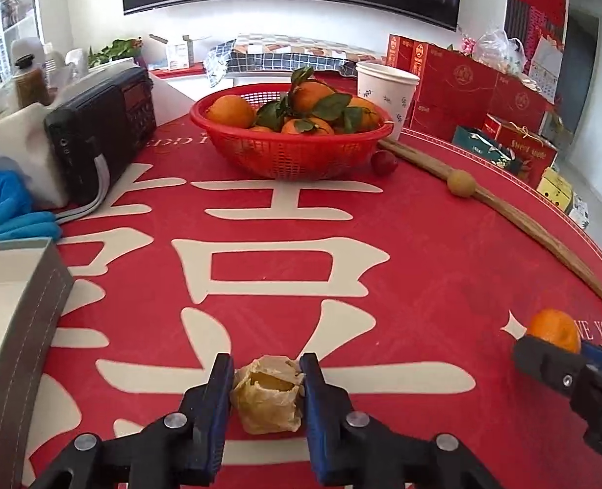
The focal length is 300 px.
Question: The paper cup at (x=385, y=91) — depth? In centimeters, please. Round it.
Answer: 28 centimeters

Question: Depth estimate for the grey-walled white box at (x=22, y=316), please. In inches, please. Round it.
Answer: 4 inches

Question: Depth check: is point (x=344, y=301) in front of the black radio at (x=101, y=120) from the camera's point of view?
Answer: Yes

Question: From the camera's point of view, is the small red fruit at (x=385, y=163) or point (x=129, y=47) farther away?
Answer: Point (x=129, y=47)

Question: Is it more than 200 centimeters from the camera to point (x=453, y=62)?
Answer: No

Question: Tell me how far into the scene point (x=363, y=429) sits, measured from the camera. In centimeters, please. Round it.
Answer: 7 centimeters

